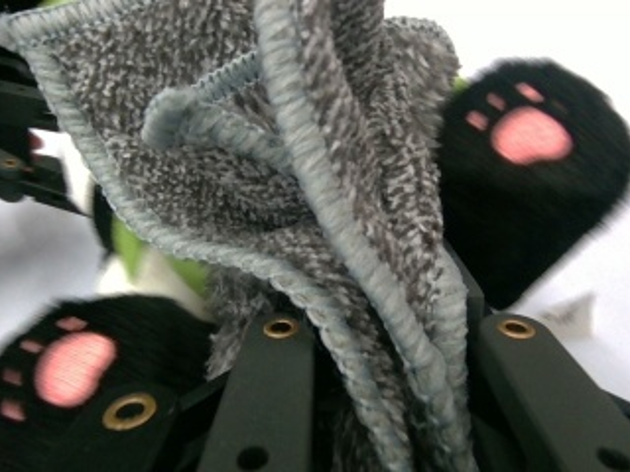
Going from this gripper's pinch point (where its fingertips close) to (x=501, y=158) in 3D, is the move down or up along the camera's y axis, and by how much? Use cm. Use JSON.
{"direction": "up", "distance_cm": 2.4}

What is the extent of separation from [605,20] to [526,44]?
39 millimetres

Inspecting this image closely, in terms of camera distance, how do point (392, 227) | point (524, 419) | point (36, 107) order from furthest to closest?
point (36, 107)
point (392, 227)
point (524, 419)

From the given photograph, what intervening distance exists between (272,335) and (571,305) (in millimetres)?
138

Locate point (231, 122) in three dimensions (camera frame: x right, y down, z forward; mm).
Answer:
(-15, -21, 80)

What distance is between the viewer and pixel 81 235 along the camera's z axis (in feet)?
0.954

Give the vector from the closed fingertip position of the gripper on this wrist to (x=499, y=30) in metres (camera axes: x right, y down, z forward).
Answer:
(0.091, -0.124, 0.127)

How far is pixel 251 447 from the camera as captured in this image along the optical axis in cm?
5.1

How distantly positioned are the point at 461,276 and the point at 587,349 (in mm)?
105

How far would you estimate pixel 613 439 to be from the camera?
0.158 feet

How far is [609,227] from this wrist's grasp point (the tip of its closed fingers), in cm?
12.1

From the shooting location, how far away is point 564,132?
0.091m

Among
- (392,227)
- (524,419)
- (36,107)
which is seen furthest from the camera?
(36,107)

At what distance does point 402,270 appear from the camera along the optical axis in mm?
75

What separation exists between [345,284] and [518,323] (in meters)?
0.031

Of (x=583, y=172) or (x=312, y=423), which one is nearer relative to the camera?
(x=312, y=423)

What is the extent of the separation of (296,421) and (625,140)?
0.295 ft

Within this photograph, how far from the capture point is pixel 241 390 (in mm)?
61

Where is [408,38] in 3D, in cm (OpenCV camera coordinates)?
(1.9, -4.1, 8.6)

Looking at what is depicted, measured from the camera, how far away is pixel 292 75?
71mm

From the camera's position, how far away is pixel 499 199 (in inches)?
3.85

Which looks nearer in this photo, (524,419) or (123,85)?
(524,419)

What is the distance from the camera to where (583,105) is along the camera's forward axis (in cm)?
9.2

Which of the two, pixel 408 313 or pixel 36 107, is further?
pixel 36 107

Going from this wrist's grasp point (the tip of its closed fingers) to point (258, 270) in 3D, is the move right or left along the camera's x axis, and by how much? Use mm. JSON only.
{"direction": "left", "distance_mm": 25}

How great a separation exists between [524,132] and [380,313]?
0.057 meters

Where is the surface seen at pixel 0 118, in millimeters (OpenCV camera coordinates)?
(-168, -63, 238)
